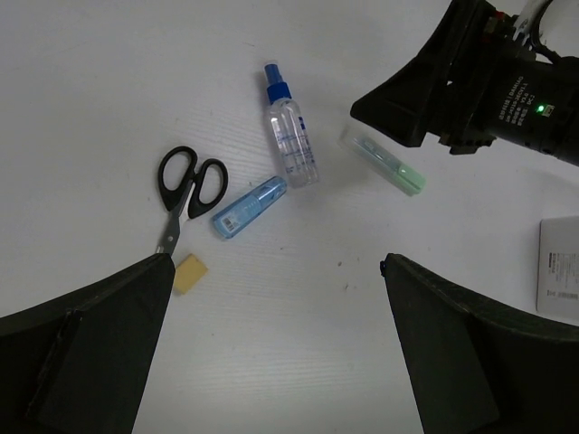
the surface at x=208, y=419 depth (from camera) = 32.9 centimetres.
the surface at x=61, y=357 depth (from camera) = 7.9 centimetres.
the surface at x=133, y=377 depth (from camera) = 11.4 centimetres.
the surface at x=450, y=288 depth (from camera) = 10.0 centimetres.
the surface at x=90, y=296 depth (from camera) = 9.7 centimetres.
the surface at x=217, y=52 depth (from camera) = 35.1 centimetres.
